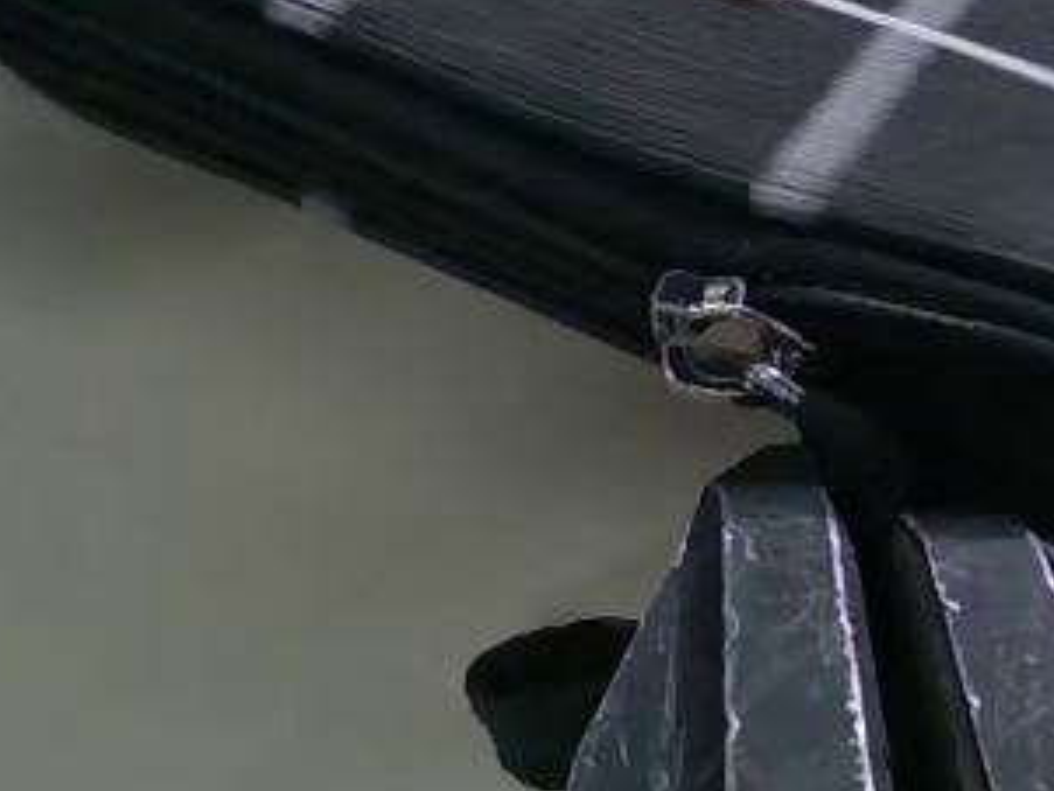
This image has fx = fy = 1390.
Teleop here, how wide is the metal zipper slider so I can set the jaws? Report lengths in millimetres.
11 millimeters.
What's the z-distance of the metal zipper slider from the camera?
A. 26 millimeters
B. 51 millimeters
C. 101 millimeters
C. 101 millimeters
